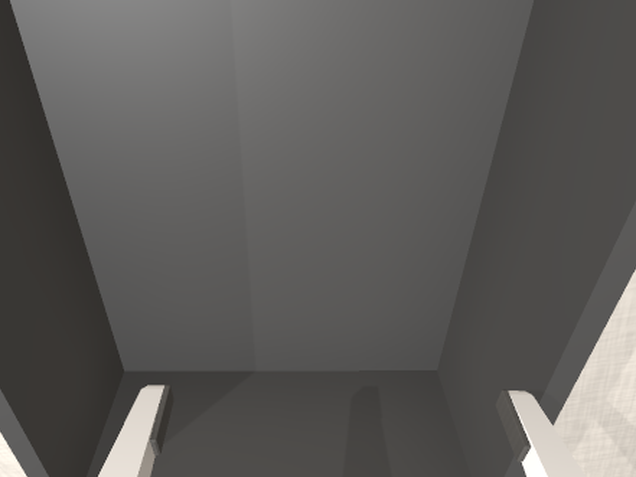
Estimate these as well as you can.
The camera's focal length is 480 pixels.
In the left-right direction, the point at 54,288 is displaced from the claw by 92 mm to the left.
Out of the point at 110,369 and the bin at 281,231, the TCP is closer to the bin.
